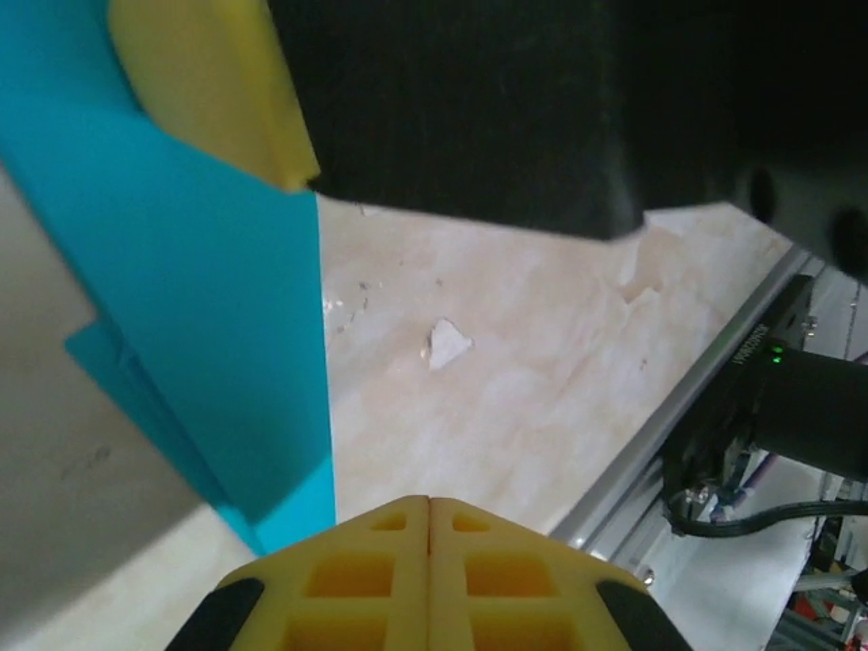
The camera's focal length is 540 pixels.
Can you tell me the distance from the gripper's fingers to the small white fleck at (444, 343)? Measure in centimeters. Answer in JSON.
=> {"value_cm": 5.1}
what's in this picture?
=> a close-up from a robot's wrist camera, with yellow gripper fingers at the bottom, a flat teal object on the left and a pale, chipped surface underneath.
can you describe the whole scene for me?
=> yellow gripper fingers point in from the bottom over a pale, mottled surface with a few chips and marks on it. a flat teal piece runs down the left side, and a big dark shape with a yellow part beside it hangs over the top. on the right there's a metal rail along the edge, with black equipment, a cable and small green lights.
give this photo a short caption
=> robot gripper over a worn tabletop
